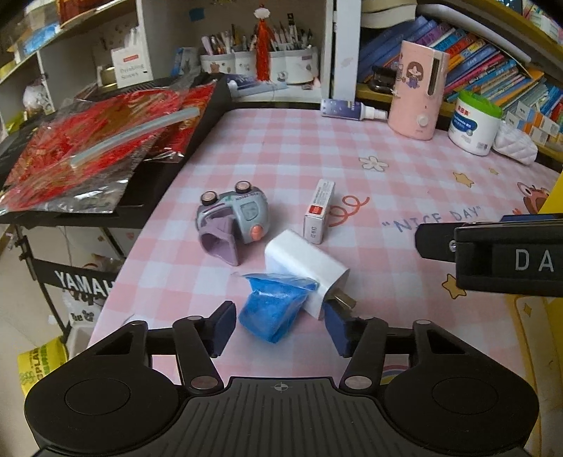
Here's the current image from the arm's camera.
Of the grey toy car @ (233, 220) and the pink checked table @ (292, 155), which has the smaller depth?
The grey toy car
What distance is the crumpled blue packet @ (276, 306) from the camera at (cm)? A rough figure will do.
Around 15 cm
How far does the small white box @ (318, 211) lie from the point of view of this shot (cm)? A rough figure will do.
Around 21 cm
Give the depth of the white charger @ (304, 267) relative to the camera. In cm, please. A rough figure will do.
Around 16 cm
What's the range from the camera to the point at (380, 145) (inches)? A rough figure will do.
Around 14 in
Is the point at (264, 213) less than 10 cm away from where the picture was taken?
Nope
